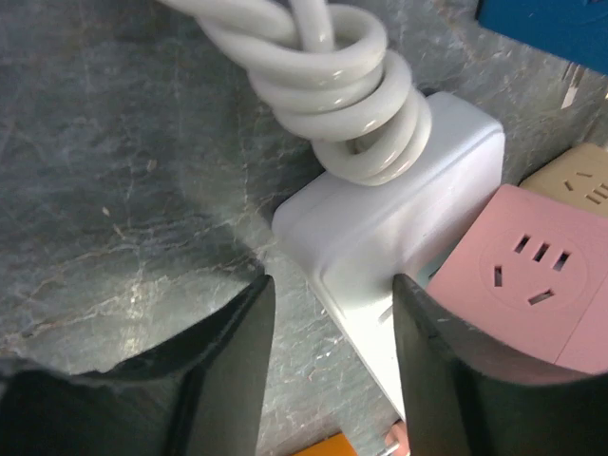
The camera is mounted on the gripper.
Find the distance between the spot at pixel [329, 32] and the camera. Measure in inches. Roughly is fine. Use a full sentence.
The distance between the lens and the spot at pixel [329, 32] is 3 in.

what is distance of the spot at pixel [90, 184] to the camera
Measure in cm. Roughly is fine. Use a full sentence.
Measured from the camera, the spot at pixel [90, 184] is 10 cm away.

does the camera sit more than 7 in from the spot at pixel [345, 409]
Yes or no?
yes

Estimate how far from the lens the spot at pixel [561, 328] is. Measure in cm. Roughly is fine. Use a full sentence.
In camera coordinates, the spot at pixel [561, 328] has a depth of 11 cm.

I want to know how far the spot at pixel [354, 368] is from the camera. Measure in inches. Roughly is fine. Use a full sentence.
The distance between the lens and the spot at pixel [354, 368] is 10 in.

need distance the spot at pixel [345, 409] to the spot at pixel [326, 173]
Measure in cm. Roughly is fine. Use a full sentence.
A string stretched from the spot at pixel [345, 409] to the spot at pixel [326, 173] would measure 22 cm.

